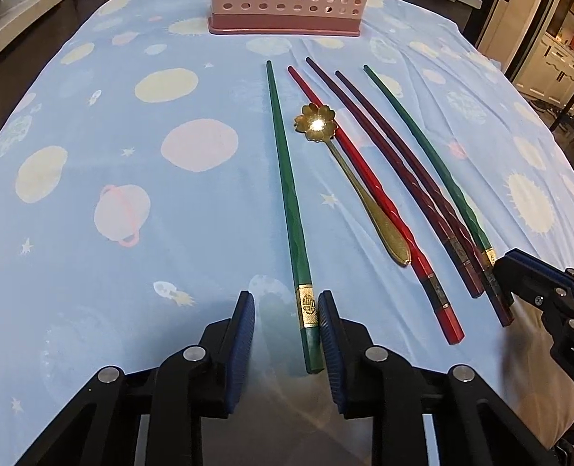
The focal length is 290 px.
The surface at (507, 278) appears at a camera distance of 135mm.
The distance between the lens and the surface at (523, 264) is 123mm.
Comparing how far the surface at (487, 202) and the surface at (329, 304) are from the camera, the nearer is the surface at (329, 304).
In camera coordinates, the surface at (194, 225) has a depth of 143mm.
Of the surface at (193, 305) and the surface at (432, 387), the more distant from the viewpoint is the surface at (193, 305).
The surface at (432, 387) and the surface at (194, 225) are 126mm apart.
